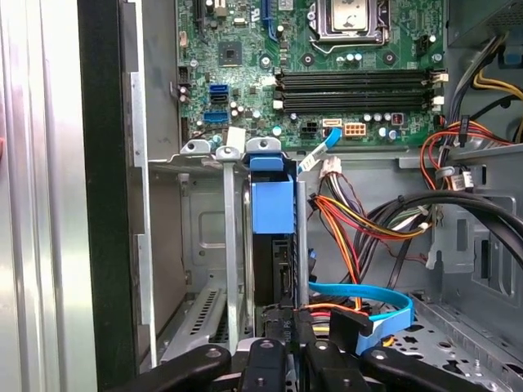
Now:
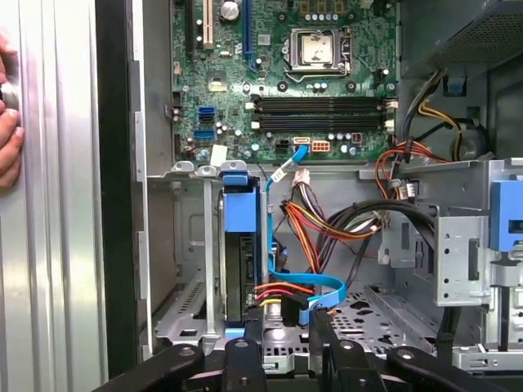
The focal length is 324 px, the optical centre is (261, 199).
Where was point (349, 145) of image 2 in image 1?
[388, 128]
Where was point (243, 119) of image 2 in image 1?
[262, 99]
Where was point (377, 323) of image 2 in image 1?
[434, 343]
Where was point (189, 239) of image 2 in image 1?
[199, 241]
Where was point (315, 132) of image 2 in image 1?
[347, 113]
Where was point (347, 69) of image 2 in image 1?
[385, 37]
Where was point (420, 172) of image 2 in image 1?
[479, 157]
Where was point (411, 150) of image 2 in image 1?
[468, 131]
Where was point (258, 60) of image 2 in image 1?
[280, 28]
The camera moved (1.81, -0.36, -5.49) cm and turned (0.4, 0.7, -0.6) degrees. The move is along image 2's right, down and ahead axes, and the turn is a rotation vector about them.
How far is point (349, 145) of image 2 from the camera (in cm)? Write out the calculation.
Match in image 1: (388, 128)
Lens distortion: small
With the camera's turn undone = (388, 128) rotated by (-0.4, -0.7, 0.6) degrees = (384, 132)
Parallax in x = 384 - 349 = 35 px
Pixels from centre = 384 - 261 = 123 px
Depth = (focal length * move right - pixels from centre * move ahead) / parallax = (324 * 1.81 - 123 * (-5.49)) / 35 = (586.44 - (-675.27)) / 35 = 1261.71 / 35 = 36.0 cm
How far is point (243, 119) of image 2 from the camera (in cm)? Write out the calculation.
Match in image 1: (262, 99)
Lens distortion: small
With the camera's turn undone = (262, 99) rotated by (-0.4, -0.7, 0.6) degrees = (259, 101)
Parallax in y = 101 - 119 = -18 px
Pixels from centre = 101 - 199 = -98 px
Depth = (focal length * move down - pixels from centre * move ahead) / parallax = (324 * (-0.36) - (-98) * (-5.49)) / (-18) = (-116.64 - 538.02) / (-18) = -654.66 / (-18) = 36.4 cm
